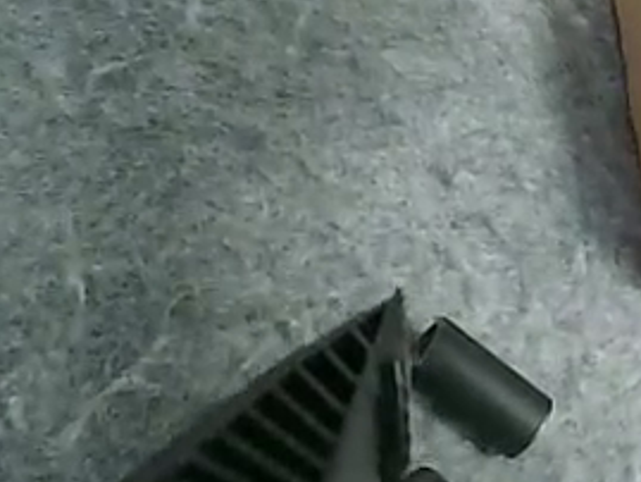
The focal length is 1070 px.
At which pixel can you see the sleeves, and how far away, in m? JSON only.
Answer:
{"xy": [482, 387], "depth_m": 0.253}

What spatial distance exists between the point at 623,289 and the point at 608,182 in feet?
0.12

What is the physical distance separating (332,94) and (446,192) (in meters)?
0.04

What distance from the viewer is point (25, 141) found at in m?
0.26

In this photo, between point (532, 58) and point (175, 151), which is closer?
point (175, 151)

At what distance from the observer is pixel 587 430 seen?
27.6cm

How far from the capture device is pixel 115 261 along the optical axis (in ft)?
0.82

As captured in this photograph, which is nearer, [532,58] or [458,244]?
[458,244]

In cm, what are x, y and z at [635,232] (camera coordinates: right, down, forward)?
(9.4, -0.2, 31.5)

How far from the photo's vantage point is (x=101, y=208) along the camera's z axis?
257mm

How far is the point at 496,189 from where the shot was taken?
30.3 centimetres

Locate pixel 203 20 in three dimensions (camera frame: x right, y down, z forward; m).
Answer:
(-0.031, -0.059, 0.293)

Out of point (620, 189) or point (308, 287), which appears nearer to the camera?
point (308, 287)

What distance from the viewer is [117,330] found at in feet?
0.80

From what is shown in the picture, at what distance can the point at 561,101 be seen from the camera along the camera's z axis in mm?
331

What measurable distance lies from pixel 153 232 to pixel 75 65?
48 millimetres

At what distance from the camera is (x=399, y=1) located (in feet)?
1.06

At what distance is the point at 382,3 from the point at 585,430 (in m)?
0.14
